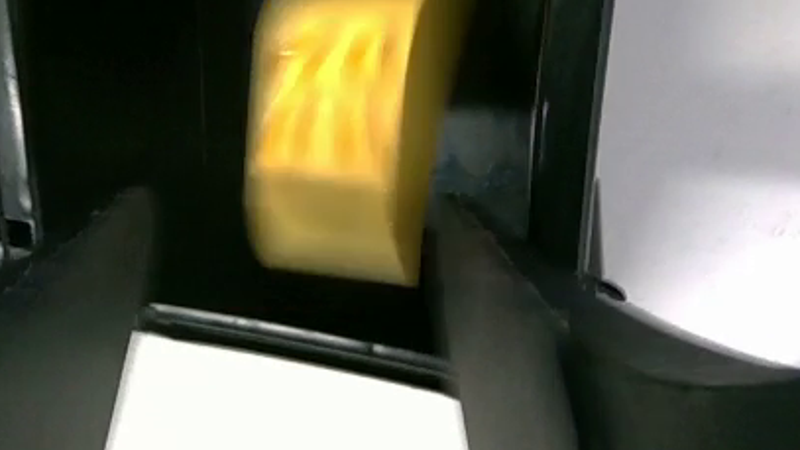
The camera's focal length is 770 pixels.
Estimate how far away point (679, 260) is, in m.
0.199
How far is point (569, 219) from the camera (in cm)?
13.0
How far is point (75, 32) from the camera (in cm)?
16.9
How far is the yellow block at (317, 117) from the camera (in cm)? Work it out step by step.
Physical span ≈ 4.5 cm
Endpoints: (249, 108), (436, 133)
Apparent span = sqrt((436 - 249)^2 + (133 - 108)^2) = 189 px
Depth = focal length * physical span / apparent span = 770 * 4.5 / 189 = 18.3 cm
